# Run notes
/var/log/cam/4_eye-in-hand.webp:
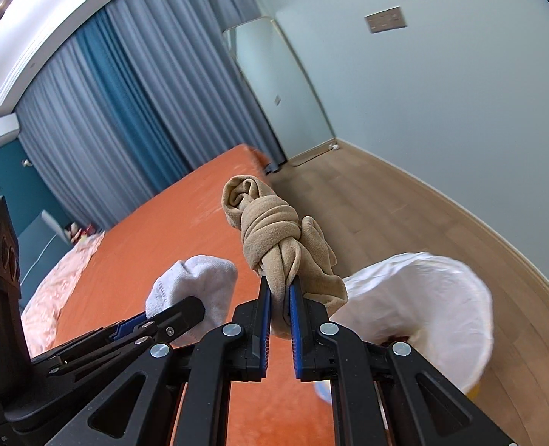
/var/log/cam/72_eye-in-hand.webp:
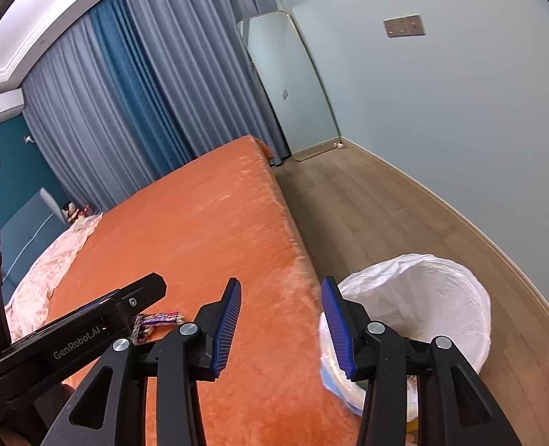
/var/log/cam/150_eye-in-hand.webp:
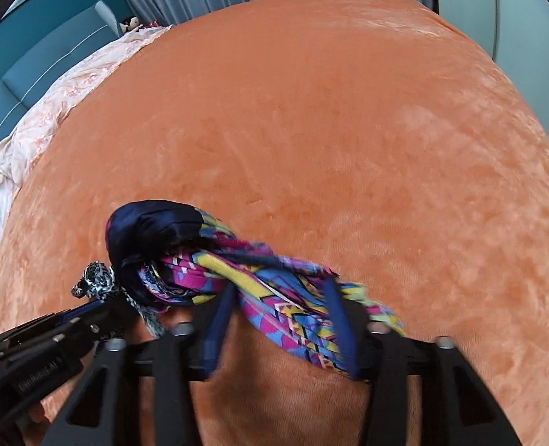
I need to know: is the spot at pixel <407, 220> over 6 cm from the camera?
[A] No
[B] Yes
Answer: B
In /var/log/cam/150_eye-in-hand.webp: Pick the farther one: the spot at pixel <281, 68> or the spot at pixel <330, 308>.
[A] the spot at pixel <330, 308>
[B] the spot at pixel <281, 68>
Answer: B
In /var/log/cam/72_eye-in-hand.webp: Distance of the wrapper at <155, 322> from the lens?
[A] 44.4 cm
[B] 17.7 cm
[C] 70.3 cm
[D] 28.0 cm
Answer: A
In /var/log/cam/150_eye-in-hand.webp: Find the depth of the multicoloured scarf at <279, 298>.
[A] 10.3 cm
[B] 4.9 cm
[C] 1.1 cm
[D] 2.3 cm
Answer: A
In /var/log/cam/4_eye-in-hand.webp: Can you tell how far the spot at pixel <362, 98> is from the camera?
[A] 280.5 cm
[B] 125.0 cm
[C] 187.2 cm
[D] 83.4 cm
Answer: B
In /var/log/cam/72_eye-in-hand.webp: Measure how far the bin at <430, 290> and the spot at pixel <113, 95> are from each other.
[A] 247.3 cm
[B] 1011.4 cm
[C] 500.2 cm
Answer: A
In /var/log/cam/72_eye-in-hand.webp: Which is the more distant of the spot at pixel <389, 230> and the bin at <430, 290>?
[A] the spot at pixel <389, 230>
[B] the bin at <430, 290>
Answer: A
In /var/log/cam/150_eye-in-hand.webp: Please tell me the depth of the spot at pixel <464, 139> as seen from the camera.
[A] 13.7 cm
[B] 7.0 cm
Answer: A
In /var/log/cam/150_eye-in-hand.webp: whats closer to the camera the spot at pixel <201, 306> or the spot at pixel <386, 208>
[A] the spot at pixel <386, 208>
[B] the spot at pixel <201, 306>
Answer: B
